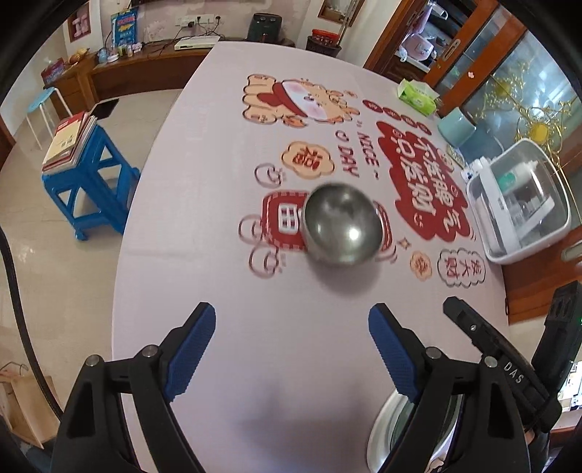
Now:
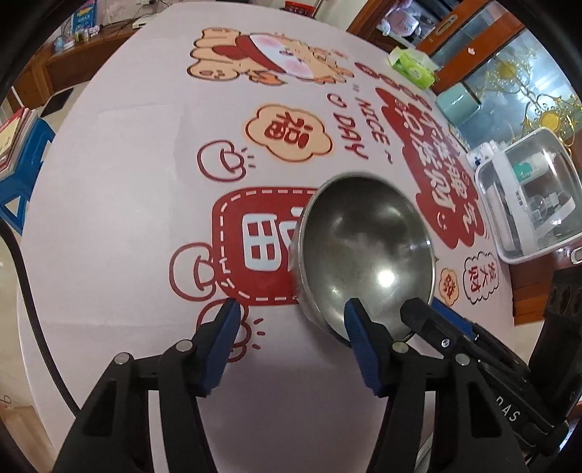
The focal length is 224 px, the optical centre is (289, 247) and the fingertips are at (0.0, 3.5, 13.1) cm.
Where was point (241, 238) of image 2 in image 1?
[277, 215]
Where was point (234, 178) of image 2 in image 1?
[275, 185]
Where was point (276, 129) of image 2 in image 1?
[299, 158]
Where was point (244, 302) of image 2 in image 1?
[276, 247]
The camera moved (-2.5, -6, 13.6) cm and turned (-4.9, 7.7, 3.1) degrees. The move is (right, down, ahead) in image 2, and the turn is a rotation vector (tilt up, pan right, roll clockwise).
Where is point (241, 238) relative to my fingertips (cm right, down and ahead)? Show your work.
In image 1: (277, 215)
Lens distortion: small
Without the rotation = (277, 215) rotated by (4.9, -7.7, -3.1) degrees = (244, 196)
Disparity in y = 196 - 238 = -42 px
Pixels from centre = 196 - 247 = -51 px
Depth = (focal length × move down - pixels from centre × move ahead) / disparity = (224 × (-6) - (-51) × 13.6) / (-42) = (-1344 - (-693.6)) / (-42) = -650.4 / (-42) = 15.5 cm
Right of the camera = (x - centre x) × depth / focal length = (241 - 289) × 15.5 / 224 = -3.3 cm
Down from the camera = (y - centre y) × depth / focal length = (238 - 247) × 15.5 / 224 = -0.6 cm
Offset = (right, down, depth) - fingertips = (-3.3, -0.6, 15.5) - (0.0, 3.5, 13.1) = (-3.3, -4.1, 2.4) cm
Would closing now pinch that exact spot? no
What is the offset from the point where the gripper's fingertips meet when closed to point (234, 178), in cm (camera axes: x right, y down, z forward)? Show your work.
In image 1: (275, 185)
Lens distortion: too large to triangulate
Depth ≈ 16.7 cm
Right of the camera ≈ -4.4 cm
Down from the camera ≈ -5.4 cm
Offset = (right, down, depth) - fingertips = (-4.4, -5.4, 16.7) - (0.0, 3.5, 13.1) = (-4.4, -8.9, 3.6) cm
Would closing now pinch that exact spot? no
